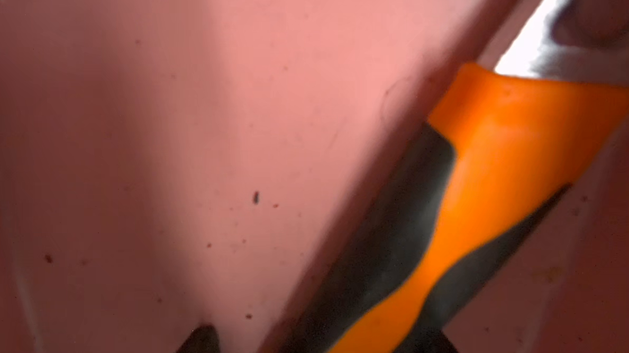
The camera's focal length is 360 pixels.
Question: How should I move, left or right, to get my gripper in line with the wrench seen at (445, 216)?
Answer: Right.

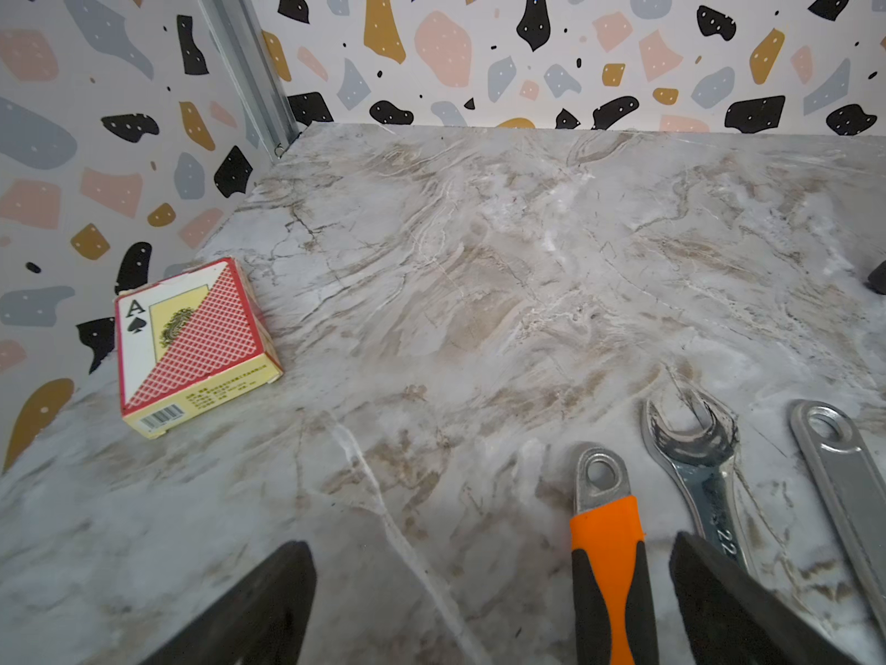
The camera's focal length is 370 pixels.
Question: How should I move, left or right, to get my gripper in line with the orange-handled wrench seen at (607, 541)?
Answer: Right.

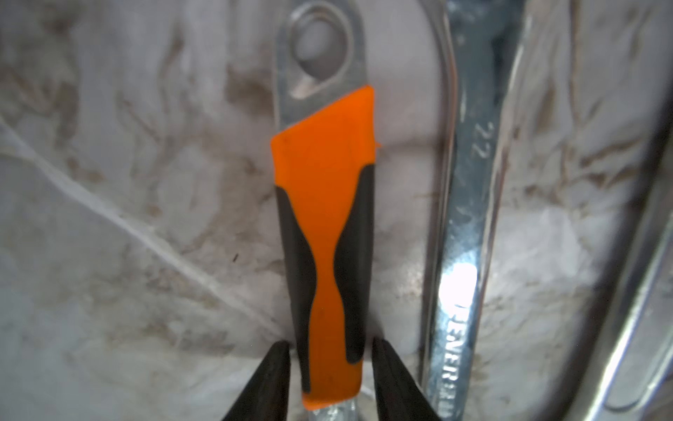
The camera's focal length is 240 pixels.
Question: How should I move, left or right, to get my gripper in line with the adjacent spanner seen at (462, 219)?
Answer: Right.

